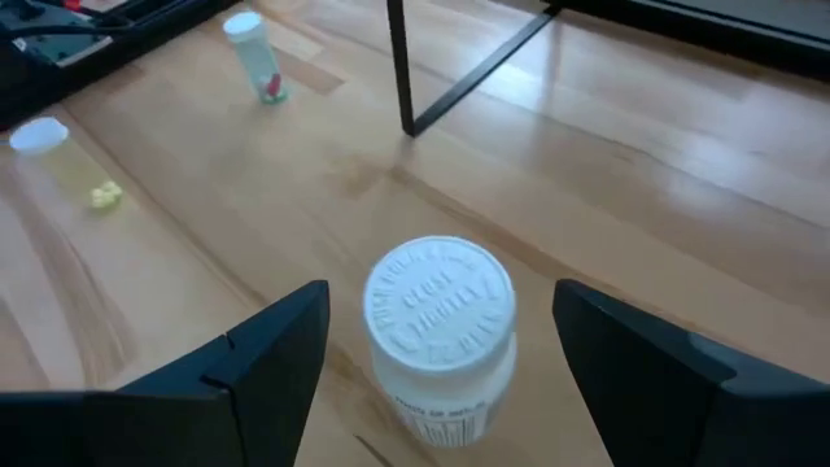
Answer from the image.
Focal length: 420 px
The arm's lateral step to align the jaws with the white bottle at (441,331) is 3 mm to the left.
